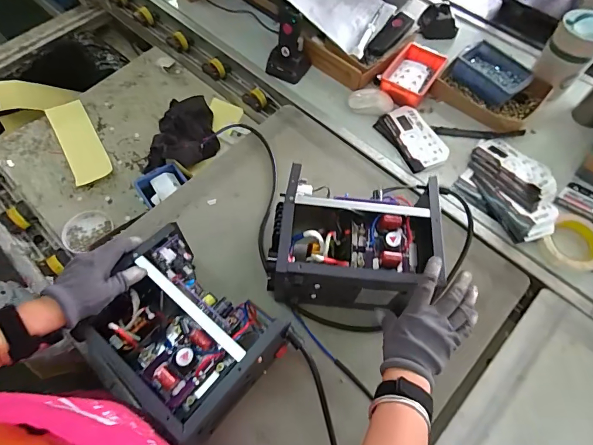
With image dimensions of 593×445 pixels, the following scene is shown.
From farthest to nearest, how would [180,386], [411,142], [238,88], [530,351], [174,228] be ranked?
[238,88] > [411,142] > [530,351] > [174,228] > [180,386]

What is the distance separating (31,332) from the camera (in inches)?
16.56

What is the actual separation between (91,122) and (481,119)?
89.5cm

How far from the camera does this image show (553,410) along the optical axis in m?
0.57

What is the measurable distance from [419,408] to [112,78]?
1.02 m

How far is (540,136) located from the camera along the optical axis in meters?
0.83

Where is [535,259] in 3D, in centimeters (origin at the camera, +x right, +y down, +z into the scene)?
(41.7, 6.5, 67.7)

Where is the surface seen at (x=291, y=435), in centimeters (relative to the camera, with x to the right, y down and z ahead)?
(-0.8, 31.5, 55.6)

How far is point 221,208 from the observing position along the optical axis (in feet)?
2.38

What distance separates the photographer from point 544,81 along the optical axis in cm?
82.2

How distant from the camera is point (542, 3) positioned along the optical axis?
1035 millimetres

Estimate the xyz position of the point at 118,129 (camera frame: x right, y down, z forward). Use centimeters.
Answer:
(-43.7, -22.6, 92.0)

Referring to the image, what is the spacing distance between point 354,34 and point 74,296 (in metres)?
0.78

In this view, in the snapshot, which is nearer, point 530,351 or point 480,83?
point 530,351

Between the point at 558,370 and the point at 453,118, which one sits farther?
the point at 453,118

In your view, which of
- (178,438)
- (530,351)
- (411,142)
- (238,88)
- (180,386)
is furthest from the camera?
(238,88)

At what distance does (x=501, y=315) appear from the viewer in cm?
64.1

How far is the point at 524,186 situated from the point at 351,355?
0.47 metres

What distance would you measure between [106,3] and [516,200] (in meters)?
1.18

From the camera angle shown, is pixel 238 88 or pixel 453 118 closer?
pixel 453 118

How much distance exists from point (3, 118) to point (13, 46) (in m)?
0.20

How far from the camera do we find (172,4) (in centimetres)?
98.3

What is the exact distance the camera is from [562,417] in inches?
22.24
